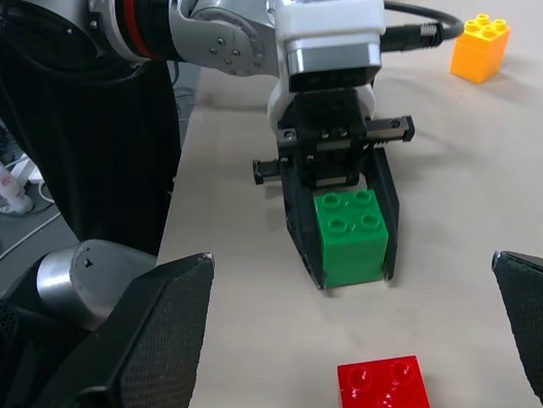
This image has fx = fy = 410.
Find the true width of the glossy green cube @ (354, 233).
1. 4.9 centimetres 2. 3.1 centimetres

2.

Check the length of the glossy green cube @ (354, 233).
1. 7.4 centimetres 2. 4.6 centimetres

2.

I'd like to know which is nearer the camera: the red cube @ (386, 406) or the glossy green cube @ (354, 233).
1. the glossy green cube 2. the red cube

2.

